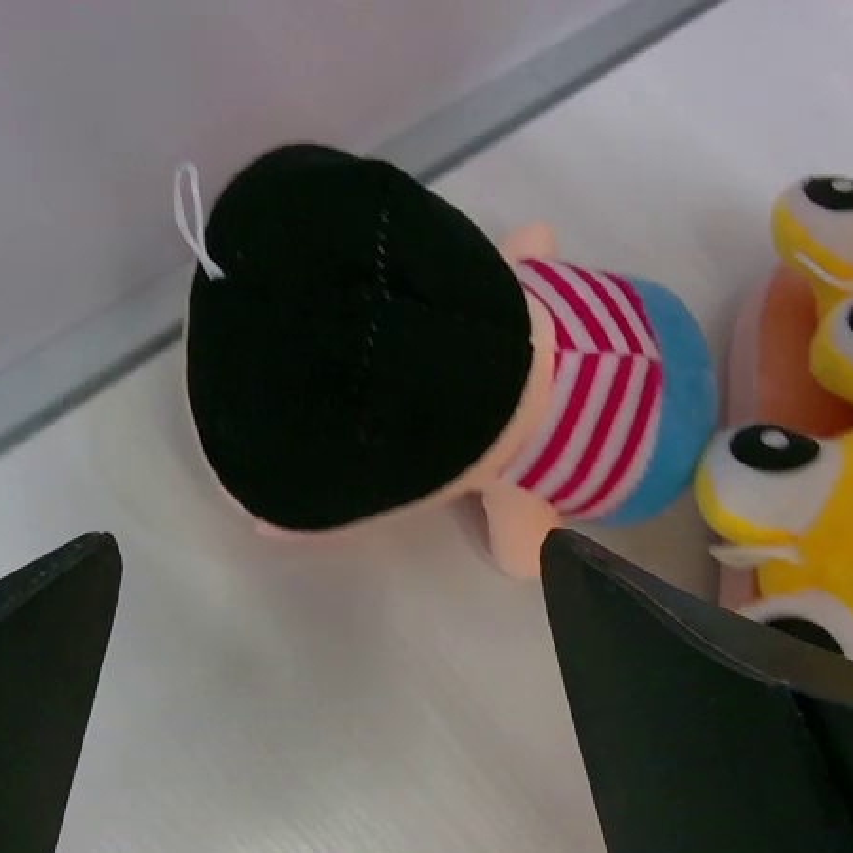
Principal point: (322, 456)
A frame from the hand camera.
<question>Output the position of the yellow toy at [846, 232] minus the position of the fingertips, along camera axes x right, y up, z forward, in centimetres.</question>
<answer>[17.4, 9.4, 9.5]</answer>
